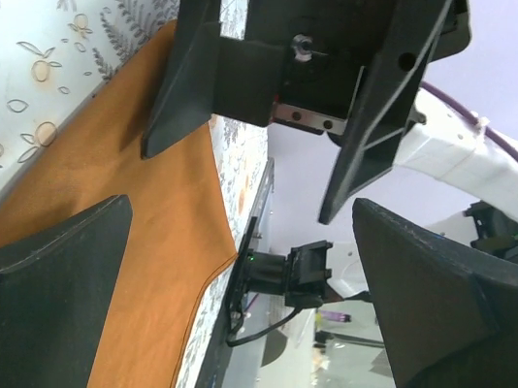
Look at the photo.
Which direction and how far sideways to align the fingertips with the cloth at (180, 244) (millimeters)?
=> 48 millimeters to the left, approximately.
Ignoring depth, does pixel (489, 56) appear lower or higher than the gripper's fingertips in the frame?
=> In the frame, pixel (489, 56) appears higher than the gripper's fingertips.
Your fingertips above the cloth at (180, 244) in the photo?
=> Yes.
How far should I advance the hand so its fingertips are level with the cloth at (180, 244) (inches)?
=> That'd be 2.2 inches.
